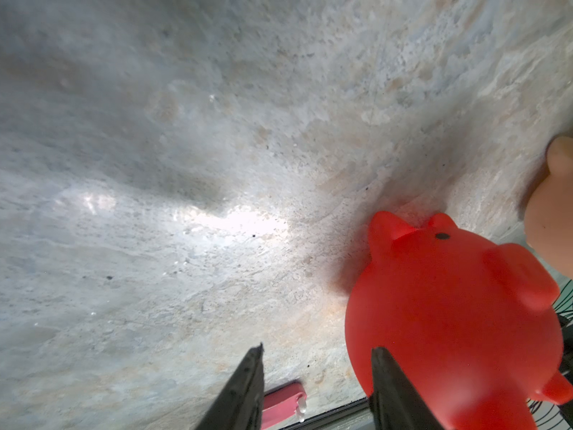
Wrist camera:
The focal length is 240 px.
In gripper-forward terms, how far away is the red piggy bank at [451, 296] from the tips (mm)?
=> 22 millimetres
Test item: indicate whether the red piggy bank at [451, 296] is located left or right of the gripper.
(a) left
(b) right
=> b
